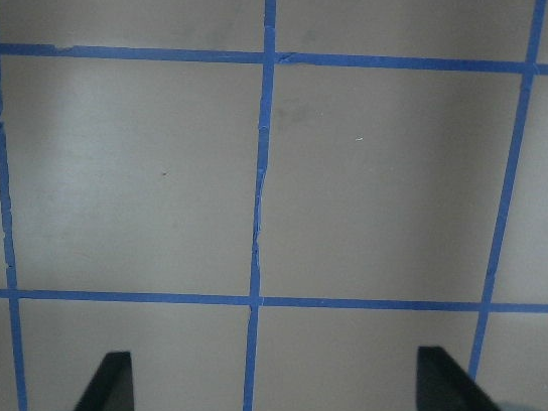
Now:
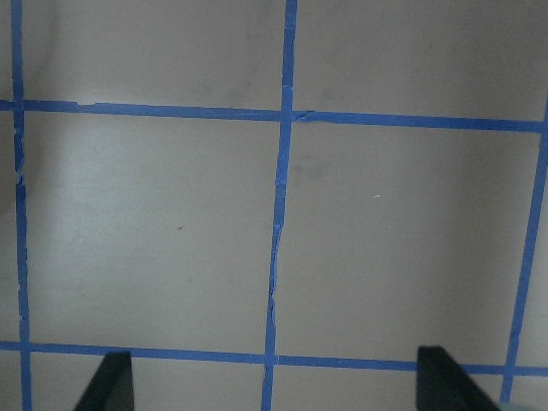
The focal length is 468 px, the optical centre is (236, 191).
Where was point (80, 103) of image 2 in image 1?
[57, 46]
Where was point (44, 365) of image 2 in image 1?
[33, 311]
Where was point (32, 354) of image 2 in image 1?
[21, 300]
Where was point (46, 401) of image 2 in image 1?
[37, 346]
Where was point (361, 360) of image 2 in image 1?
[342, 300]
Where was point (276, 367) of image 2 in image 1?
[261, 308]
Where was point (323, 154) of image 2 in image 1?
[306, 97]
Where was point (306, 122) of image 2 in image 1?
[289, 64]
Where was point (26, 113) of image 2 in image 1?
[2, 57]
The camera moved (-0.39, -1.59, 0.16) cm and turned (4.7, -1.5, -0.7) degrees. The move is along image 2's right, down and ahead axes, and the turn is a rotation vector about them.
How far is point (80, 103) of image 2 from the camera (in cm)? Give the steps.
Match in image 1: (57, 46)
Lens distortion: small
Without the rotation = (57, 46) rotated by (-4.7, 1.5, 0.7) degrees = (76, 86)
Disparity in y = 86 - 103 = -17 px
Pixels from centre = 86 - 191 = -105 px
Depth = (focal length × move down - pixels from centre × move ahead) / disparity = (468 × (-1.59) - (-105) × 0.16) / (-17) = (-744.12 - (-16.8)) / (-17) = -727.32 / (-17) = 42.8 cm
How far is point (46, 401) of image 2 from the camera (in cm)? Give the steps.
Match in image 1: (37, 346)
Lens distortion: small
Without the rotation = (37, 346) rotated by (-4.7, 1.5, 0.7) degrees = (43, 385)
Disparity in y = 385 - 401 = -16 px
Pixels from centre = 385 - 191 = 194 px
Depth = (focal length × move down - pixels from centre × move ahead) / disparity = (468 × (-1.59) - 194 × 0.16) / (-16) = (-744.12 - 31.04) / (-16) = -775.16 / (-16) = 48.4 cm
